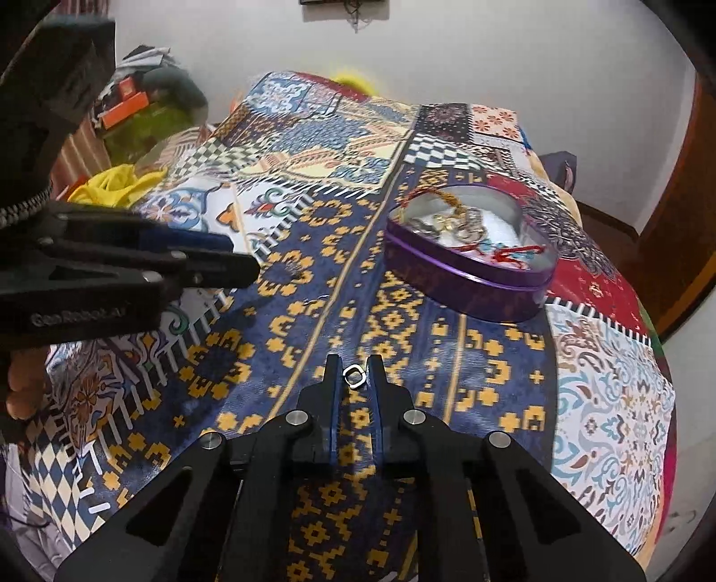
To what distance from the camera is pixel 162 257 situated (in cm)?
8.8

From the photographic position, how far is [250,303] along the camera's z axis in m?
0.152

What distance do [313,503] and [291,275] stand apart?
0.416 ft

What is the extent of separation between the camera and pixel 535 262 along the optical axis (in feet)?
0.418

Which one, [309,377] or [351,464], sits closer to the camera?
[351,464]

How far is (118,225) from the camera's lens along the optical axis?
100mm

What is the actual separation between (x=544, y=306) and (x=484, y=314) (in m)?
0.045

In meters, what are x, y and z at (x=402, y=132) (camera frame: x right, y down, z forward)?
(0.069, -0.214, 0.311)

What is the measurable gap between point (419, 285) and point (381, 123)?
0.302 meters

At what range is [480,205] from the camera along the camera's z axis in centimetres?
17.8

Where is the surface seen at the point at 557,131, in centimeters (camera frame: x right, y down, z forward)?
(108.0, -85.5, 92.9)

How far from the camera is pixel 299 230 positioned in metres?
0.199

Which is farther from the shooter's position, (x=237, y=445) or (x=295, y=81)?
(x=295, y=81)

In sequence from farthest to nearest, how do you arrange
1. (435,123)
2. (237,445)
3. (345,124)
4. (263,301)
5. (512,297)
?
(435,123) → (345,124) → (263,301) → (512,297) → (237,445)

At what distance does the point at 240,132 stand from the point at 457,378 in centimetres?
56.4

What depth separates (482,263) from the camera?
11.6cm

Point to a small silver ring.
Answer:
(354, 375)

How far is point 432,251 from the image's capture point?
0.131m
